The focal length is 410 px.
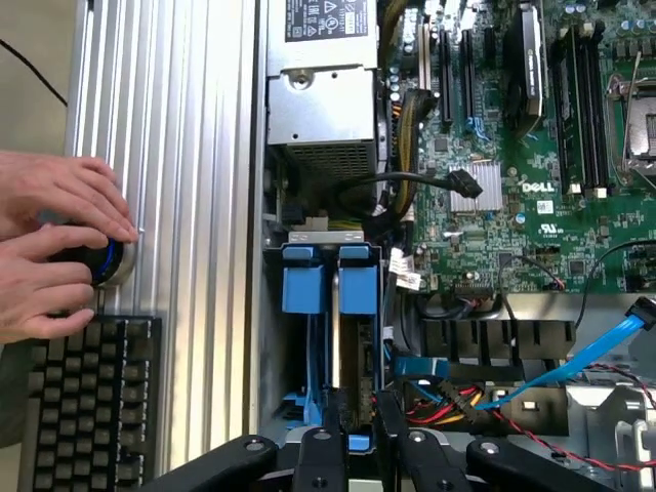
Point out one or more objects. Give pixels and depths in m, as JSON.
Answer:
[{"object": "blue-framed grey disk", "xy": [358, 291], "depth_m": 0.231}]

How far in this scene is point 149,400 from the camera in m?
0.381

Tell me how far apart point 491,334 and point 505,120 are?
0.680 ft

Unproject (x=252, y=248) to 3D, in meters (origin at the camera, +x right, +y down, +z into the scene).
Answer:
(-0.042, -0.001, 0.228)

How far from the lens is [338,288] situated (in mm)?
238

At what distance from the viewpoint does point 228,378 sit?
0.397m

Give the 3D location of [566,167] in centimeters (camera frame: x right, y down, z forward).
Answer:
(20.8, -7.3, 34.8)

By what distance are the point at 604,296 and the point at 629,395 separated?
16.8 cm

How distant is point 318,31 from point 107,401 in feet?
1.190

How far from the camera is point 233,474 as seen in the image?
0.093 metres

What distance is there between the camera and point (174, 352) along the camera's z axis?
0.407 m

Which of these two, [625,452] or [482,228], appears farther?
[482,228]

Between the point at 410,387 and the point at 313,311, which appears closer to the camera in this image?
the point at 313,311

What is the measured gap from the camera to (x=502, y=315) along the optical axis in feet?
1.191

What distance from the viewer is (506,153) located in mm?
366

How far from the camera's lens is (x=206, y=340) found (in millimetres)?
405

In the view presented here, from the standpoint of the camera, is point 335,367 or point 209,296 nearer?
point 335,367

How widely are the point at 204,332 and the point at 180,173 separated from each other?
0.172 m
